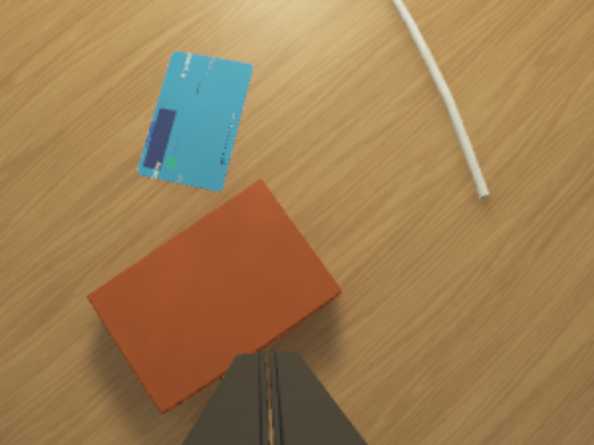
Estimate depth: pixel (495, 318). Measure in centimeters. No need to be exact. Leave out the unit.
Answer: 36
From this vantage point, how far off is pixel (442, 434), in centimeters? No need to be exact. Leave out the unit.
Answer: 34
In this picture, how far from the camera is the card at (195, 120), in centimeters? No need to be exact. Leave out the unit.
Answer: 38
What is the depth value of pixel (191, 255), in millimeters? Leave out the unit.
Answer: 331
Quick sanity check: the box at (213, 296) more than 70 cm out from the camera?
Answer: No.
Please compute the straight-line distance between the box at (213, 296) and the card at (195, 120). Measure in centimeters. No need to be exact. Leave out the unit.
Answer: 12
